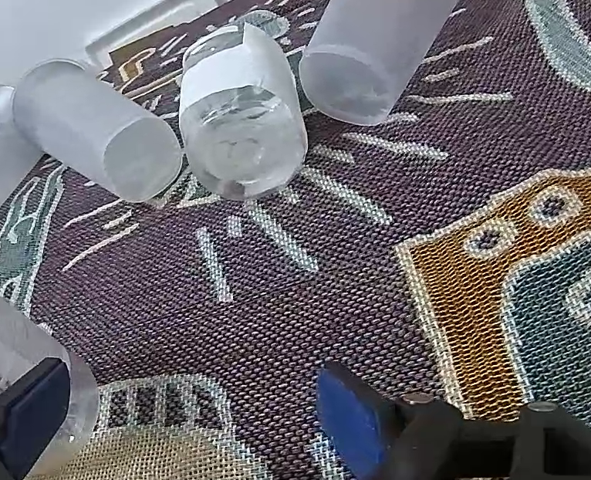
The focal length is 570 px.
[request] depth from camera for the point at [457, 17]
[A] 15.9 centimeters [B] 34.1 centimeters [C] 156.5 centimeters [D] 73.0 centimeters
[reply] B
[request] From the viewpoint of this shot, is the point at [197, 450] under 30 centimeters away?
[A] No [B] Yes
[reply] B
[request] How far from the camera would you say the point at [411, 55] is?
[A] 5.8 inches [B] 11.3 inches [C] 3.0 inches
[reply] B
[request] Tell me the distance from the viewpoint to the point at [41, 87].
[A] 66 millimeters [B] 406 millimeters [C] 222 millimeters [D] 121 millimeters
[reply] B
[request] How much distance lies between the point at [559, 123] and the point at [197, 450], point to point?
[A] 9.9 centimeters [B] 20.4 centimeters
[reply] B
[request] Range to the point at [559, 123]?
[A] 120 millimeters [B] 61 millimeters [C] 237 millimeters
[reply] C
